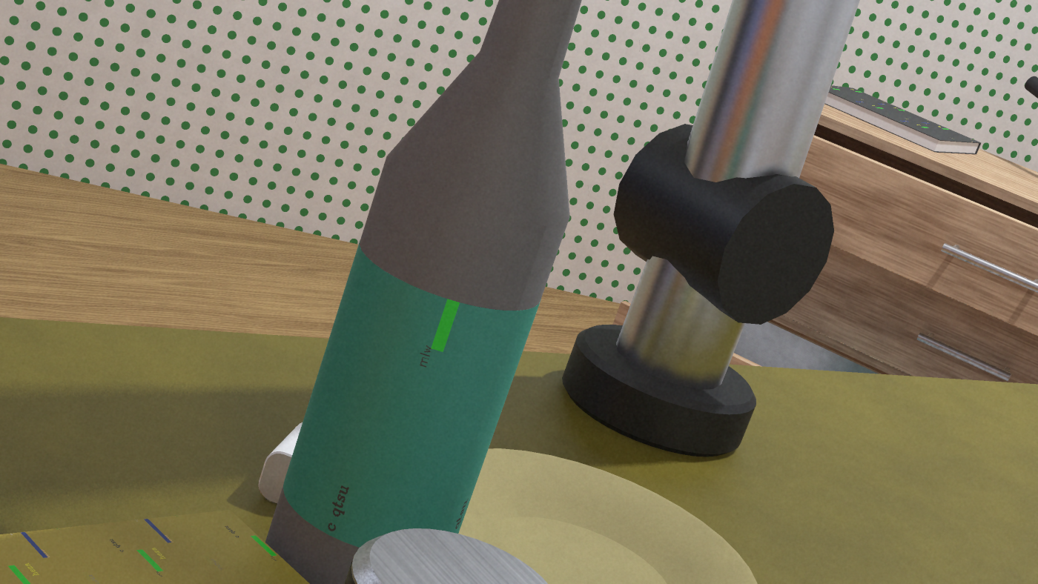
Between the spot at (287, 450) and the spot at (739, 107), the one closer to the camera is the spot at (287, 450).
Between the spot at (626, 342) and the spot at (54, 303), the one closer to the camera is the spot at (626, 342).
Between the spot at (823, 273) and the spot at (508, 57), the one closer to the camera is the spot at (508, 57).
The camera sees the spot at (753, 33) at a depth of 937 mm.
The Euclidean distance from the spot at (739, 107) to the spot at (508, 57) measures 347 mm.
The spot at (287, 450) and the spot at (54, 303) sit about 1902 mm from each other.
